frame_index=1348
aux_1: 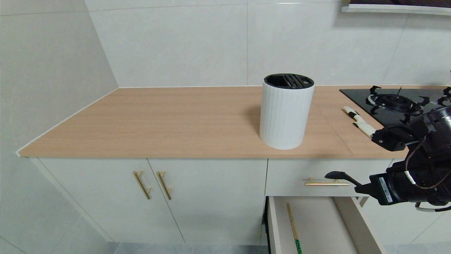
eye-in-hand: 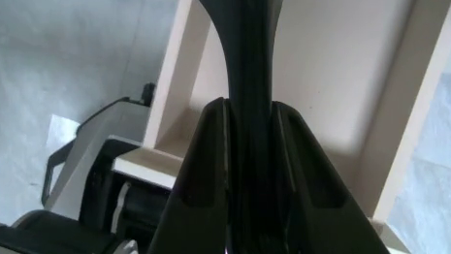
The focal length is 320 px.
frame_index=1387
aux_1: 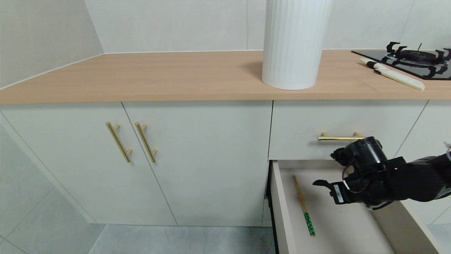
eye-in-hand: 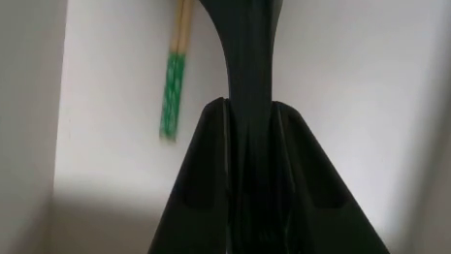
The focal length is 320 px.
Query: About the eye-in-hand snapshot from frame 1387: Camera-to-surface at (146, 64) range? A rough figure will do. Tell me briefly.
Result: Roughly 0.26 m from the viewpoint.
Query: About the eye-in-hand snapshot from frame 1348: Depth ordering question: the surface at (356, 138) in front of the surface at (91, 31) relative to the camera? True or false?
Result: True
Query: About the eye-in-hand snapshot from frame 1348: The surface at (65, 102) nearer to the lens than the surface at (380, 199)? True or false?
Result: False
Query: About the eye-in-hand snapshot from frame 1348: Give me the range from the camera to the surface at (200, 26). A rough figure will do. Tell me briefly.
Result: 0.49 m, roughly.
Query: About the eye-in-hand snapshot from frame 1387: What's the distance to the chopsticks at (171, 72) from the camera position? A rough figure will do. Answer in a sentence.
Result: The camera is 0.25 m from the chopsticks at (171, 72).
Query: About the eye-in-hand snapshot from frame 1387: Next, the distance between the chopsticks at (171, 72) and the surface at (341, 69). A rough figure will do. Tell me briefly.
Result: Estimated: 0.14 m.
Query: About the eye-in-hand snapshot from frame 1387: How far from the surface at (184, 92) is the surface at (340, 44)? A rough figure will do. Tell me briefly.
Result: About 0.13 m apart.
